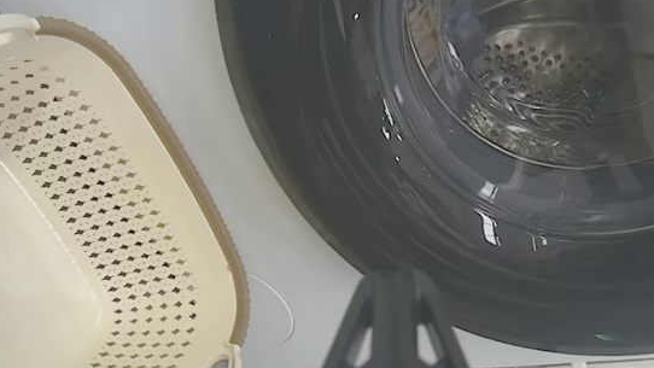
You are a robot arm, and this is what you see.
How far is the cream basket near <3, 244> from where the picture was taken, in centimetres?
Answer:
48.9
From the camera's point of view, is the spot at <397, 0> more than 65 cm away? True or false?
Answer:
False
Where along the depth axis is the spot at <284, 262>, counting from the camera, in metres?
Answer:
0.532
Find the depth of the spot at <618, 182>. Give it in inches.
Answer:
15.4
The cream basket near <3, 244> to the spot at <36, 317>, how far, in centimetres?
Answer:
6.4
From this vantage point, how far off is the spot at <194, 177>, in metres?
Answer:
0.483
